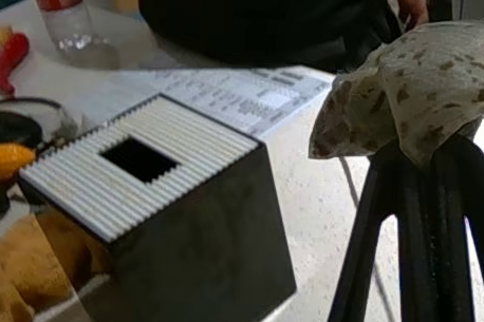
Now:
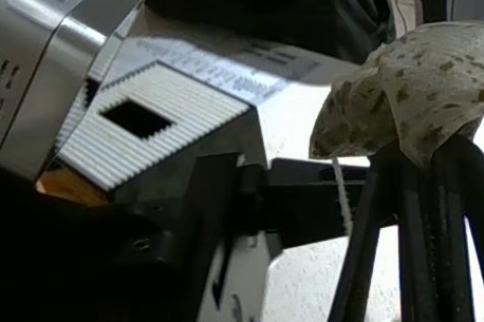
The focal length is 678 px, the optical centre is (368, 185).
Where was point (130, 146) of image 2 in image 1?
[133, 191]
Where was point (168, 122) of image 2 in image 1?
[173, 164]
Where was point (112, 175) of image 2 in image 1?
[114, 225]
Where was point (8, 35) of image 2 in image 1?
moved
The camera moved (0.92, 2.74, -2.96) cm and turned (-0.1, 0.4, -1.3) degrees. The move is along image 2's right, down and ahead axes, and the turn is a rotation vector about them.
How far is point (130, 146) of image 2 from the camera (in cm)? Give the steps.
In image 1: (133, 191)
Lens distortion: small
With the camera's turn undone = (133, 191) rotated by (0.1, -0.4, 1.3) degrees = (128, 184)
Parallax in y = 184 - 146 = 38 px
Pixels from centre = 184 - 185 = -1 px
Depth = (focal length * move down - pixels from centre * move ahead) / parallax = (678 * 2.74 - (-1) * (-2.96)) / 38 = (1857.72 - 2.96) / 38 = 1854.76 / 38 = 48.8 cm
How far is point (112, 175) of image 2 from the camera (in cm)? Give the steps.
In image 1: (114, 225)
Lens distortion: small
With the camera's turn undone = (114, 225) rotated by (0.1, -0.4, 1.3) degrees = (108, 218)
Parallax in y = 218 - 175 = 43 px
Pixels from centre = 218 - 185 = 33 px
Depth = (focal length * move down - pixels from centre * move ahead) / parallax = (678 * 2.74 - 33 * (-2.96)) / 43 = (1857.72 - (-97.68)) / 43 = 1955.4 / 43 = 45.5 cm
